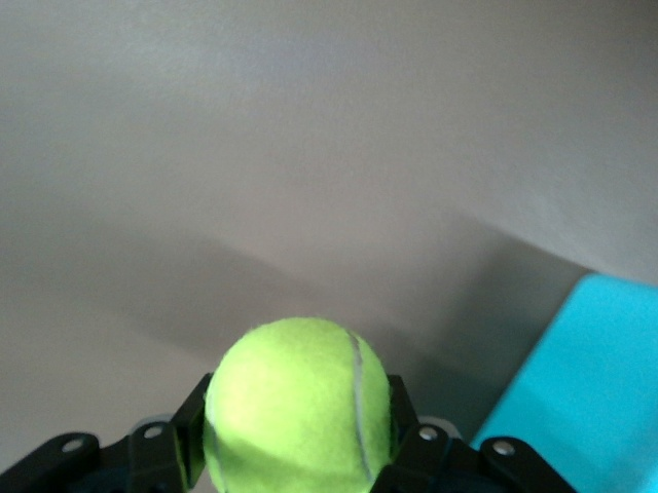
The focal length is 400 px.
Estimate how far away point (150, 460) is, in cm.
9.9
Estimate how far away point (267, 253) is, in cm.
21.8
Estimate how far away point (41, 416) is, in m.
0.241
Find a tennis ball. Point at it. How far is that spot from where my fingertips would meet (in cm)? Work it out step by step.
Where the fingertips would meet: pixel (305, 392), depth ≈ 16.4 cm
Tennis ball: pixel (298, 400), depth ≈ 12.9 cm
Forward = object depth - fingertip depth = 12.9 - 16.4 = -3.5 cm
Right of the fingertips ≈ 0.0 cm
Down from the fingertips ≈ -1.0 cm
Total distance = √(forward² + right² + down²) = √((-3.5)² + 0.0² + (-1.0)²) = 3.6 cm
